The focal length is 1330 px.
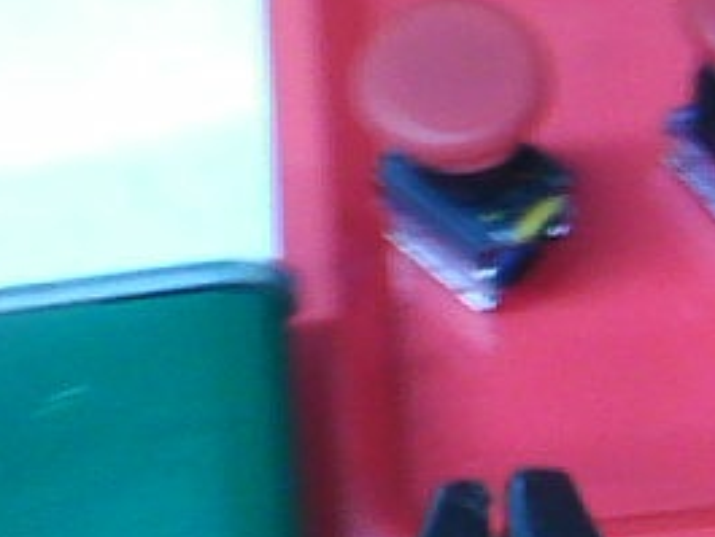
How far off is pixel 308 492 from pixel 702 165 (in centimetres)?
12.3

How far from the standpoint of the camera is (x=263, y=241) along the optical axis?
33.8 centimetres

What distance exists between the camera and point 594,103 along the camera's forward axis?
34.0 cm

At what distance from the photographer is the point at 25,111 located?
0.362 meters

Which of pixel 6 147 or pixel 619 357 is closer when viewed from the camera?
pixel 619 357

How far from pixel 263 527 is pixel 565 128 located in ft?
0.480

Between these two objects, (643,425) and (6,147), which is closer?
(643,425)

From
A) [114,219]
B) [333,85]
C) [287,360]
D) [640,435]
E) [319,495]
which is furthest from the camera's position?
[114,219]

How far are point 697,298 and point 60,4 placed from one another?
7.52 inches

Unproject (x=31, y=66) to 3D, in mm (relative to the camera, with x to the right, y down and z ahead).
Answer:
(-87, -55, 367)

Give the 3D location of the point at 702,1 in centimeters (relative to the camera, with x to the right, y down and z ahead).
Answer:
(6.9, -5.3, 25.9)

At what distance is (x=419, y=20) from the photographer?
26.4 centimetres

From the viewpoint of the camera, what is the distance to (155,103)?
0.358 meters

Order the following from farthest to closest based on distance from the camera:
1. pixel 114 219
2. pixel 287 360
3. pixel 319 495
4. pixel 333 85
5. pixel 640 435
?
1. pixel 114 219
2. pixel 333 85
3. pixel 640 435
4. pixel 319 495
5. pixel 287 360

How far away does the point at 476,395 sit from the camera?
31.0 centimetres

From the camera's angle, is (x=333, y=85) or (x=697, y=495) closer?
(x=697, y=495)

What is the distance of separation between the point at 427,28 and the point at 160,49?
0.399ft

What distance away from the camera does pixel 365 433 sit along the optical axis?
0.286m

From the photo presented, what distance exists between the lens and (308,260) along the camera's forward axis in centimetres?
29.7

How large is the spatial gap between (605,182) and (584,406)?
60 mm

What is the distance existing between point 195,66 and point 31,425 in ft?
0.463

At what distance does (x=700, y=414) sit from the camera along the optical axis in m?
0.301

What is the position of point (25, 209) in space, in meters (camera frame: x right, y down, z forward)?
(-0.084, -0.015, 0.350)
